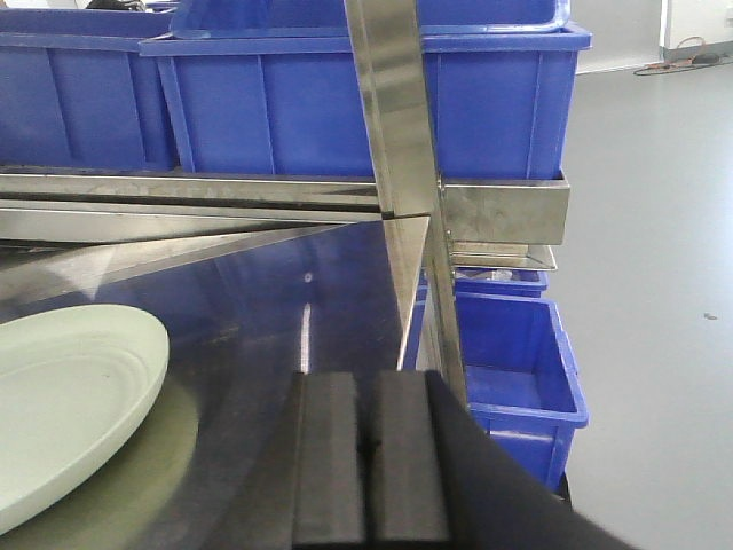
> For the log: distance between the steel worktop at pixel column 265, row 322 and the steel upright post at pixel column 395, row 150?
226 millimeters
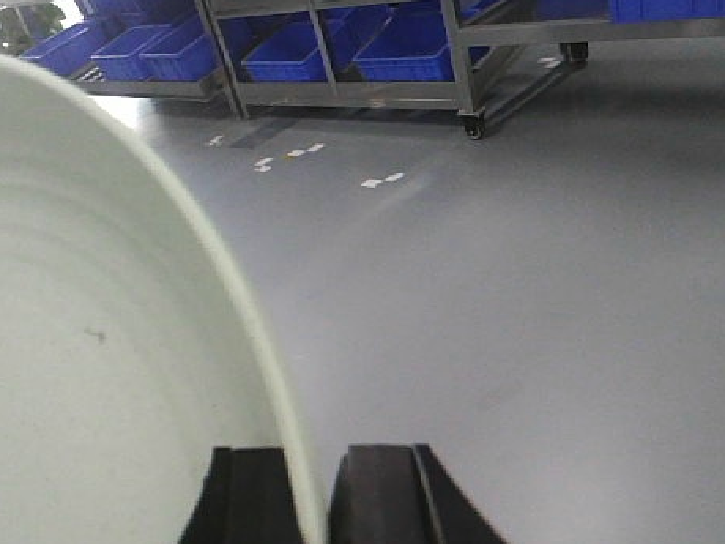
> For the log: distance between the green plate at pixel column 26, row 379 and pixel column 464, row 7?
2723 millimeters
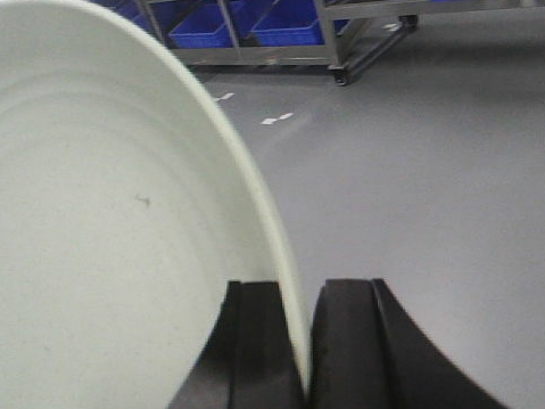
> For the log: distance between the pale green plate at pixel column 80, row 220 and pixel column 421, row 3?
2315 millimeters
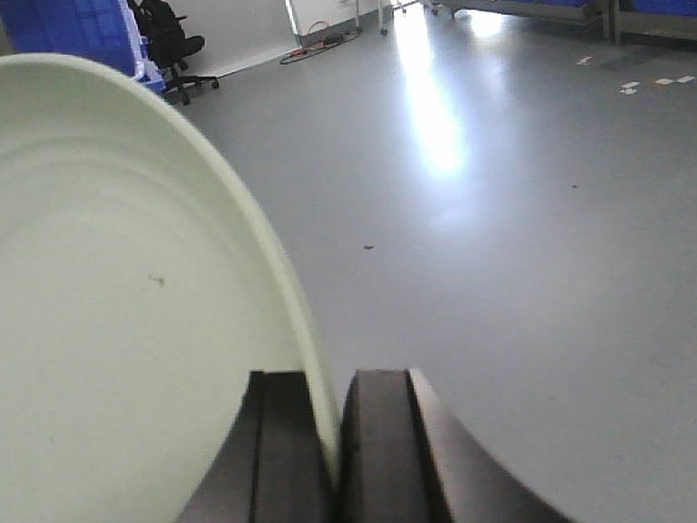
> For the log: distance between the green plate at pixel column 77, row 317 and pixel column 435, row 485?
125 millimeters
